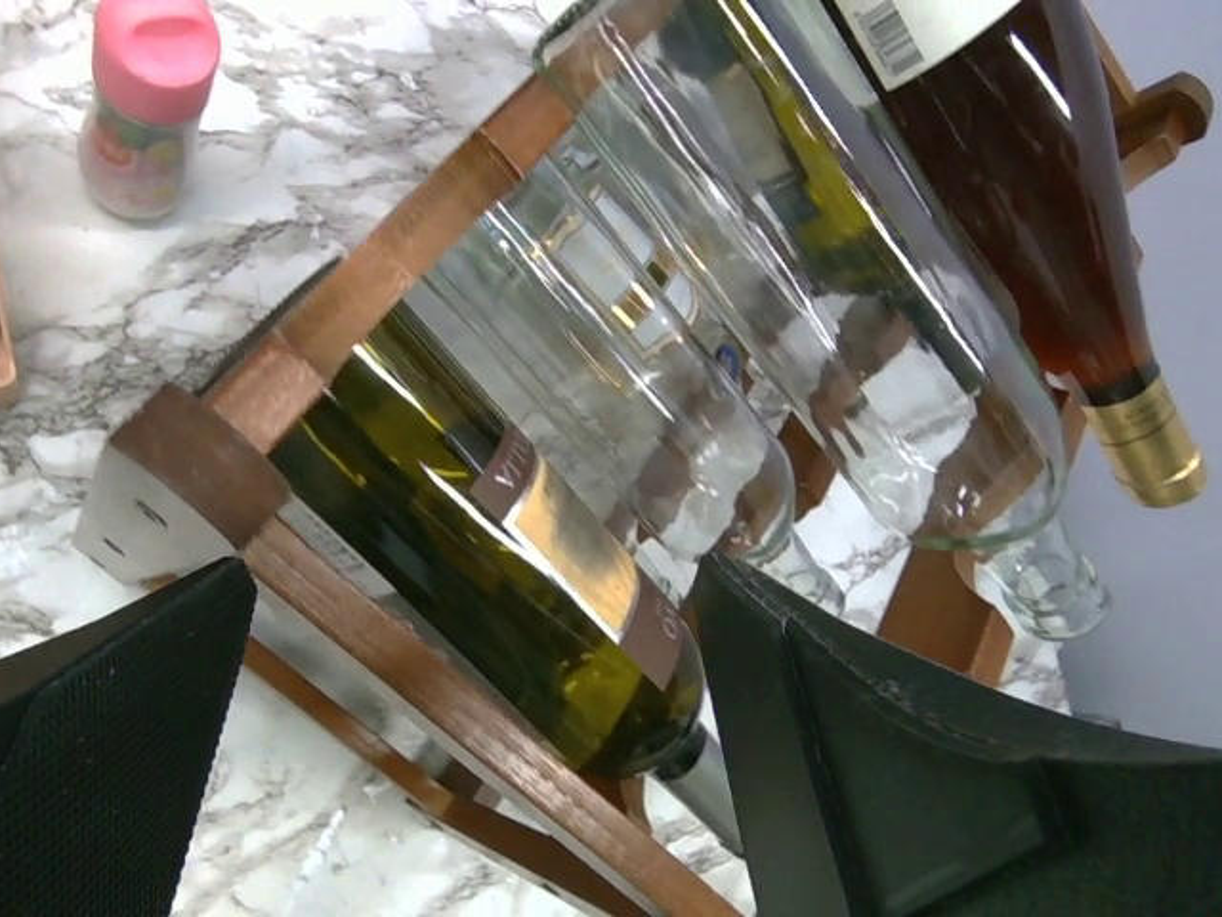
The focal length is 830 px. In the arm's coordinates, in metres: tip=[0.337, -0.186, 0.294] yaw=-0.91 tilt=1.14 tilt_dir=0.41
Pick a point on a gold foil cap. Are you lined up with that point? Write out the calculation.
Gold foil cap: at (1142, 430)
Going straight down, the gripper lands at: (200, 615)
Gap right in the image ≈ 0.294 m
Gap up in the image ≈ 0.067 m
Image right, in the arm's axes = (cos(yaw), sin(yaw)) = (cos(-0.91), sin(-0.91)) = (0.614, -0.790)
Image up, in the arm's axes = (-sin(yaw), cos(yaw)) = (0.790, 0.614)
Move = gap right × image right + gap up × image up = 0.294 × (0.614, -0.790) + 0.067 × (0.790, 0.614) = (0.233, -0.191) m
New position = tip + move = (0.337, -0.186) + (0.233, -0.191) = (0.570, -0.377) m
Distance to move = √(0.233² + (-0.191)²) = 0.301 m
Lined up (within 0.02 m)? 0.301 ≥ 0.02, so no
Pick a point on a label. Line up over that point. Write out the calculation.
Label: at (524, 495)
Going straight down, the gripper lands at: (200, 615)
Gap right in the image ≈ 0.062 m
Gap up in the image ≈ 0.032 m
Image right, in the arm's axes = (cos(yaw), sin(yaw)) = (cos(-0.91), sin(-0.91)) = (0.614, -0.790)
Image up, in the arm's axes = (-sin(yaw), cos(yaw)) = (0.790, 0.614)
Move = gap right × image right + gap up × image up = 0.062 × (0.614, -0.790) + 0.032 × (0.790, 0.614) = (0.063, -0.029) m
New position = tip + move = (0.337, -0.186) + (0.063, -0.029) = (0.400, -0.215) m
Distance to move = √(0.063² + (-0.029)²) = 0.069 m
Already lined up (within 0.02 m)? 0.069 ≥ 0.02, so no
